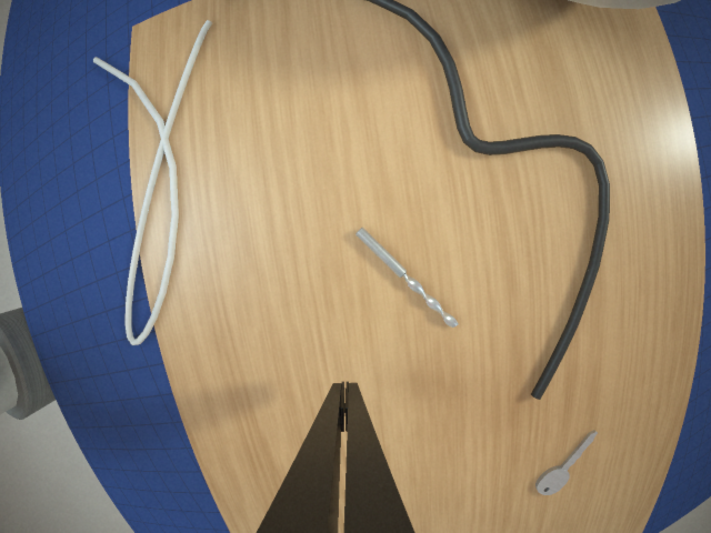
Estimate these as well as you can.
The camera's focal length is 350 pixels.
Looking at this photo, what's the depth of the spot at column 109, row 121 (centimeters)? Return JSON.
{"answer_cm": 16.2}

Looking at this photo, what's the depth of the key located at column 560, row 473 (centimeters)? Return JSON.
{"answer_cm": 16.6}

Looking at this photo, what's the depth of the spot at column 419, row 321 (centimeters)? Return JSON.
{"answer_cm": 16.3}

